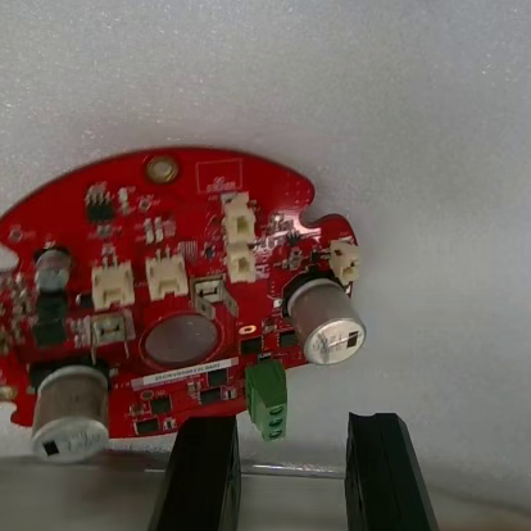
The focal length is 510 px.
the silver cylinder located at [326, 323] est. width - 0.015 m
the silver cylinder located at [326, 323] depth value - 0.117 m
